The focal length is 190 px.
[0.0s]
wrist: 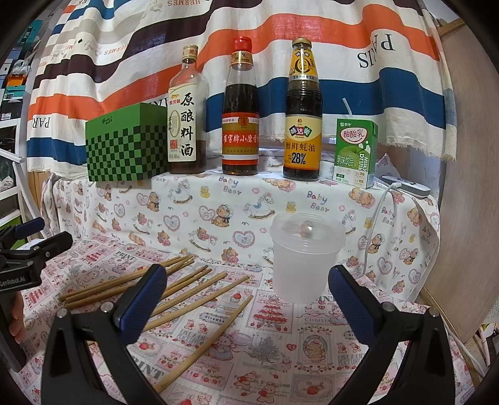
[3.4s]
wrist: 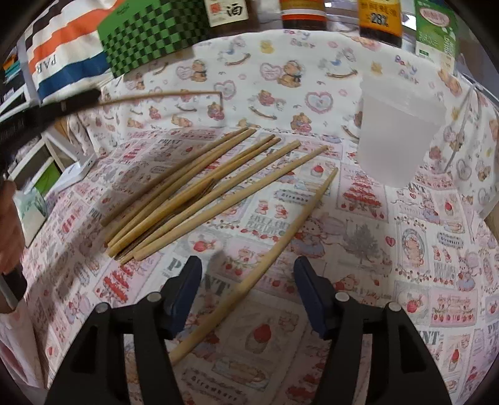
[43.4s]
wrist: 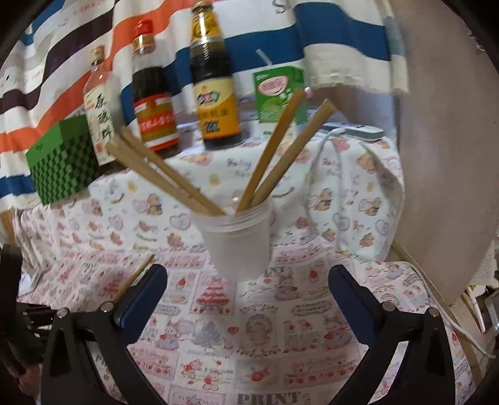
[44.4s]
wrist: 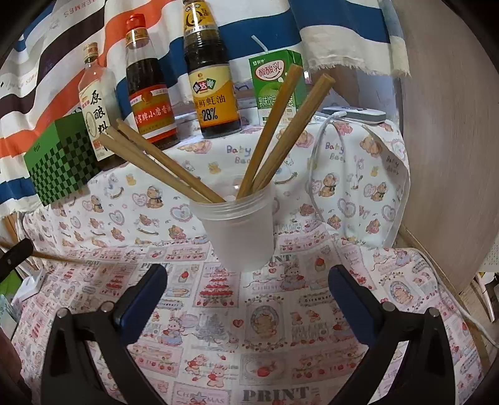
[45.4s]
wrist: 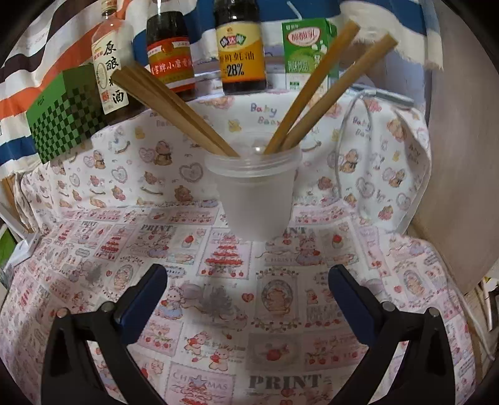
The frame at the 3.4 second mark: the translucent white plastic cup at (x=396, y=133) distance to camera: 0.120 meters
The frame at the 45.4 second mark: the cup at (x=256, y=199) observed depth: 0.177 meters
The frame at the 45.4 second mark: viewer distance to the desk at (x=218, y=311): 0.150 meters
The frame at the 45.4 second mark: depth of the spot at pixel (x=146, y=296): 0.077 meters
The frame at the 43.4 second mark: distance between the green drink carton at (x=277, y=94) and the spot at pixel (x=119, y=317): 0.276 meters
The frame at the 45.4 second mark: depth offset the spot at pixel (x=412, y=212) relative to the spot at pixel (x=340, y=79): 0.127 meters
